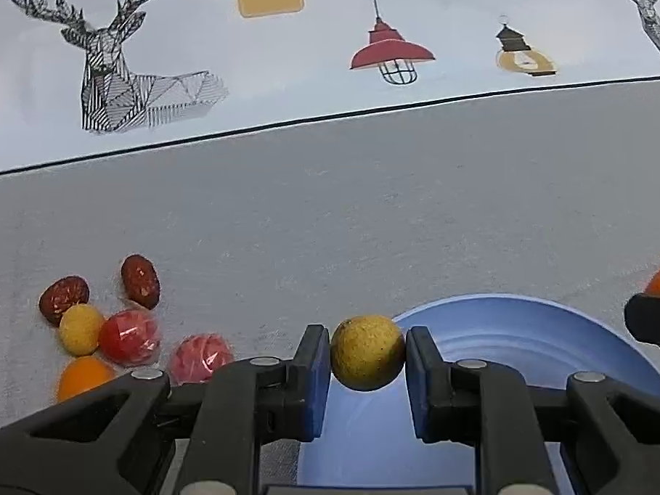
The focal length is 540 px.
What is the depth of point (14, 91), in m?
0.392
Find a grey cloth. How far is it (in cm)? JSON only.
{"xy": [459, 217], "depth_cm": 36.1}
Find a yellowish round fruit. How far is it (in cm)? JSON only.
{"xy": [367, 351], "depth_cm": 13.7}
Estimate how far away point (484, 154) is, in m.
0.410
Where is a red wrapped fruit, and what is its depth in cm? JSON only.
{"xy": [131, 338], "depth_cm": 24.6}
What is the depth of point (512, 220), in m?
0.362
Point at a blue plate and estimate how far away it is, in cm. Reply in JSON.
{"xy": [532, 326], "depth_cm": 28.2}
